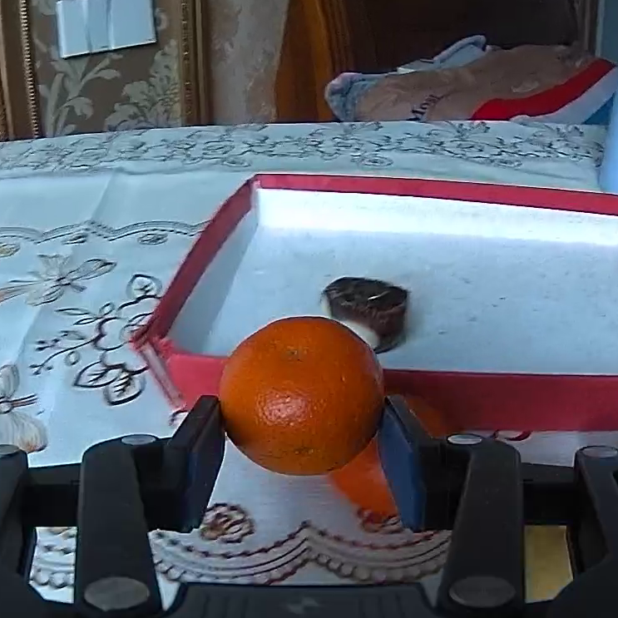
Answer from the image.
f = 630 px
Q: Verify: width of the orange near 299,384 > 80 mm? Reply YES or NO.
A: NO
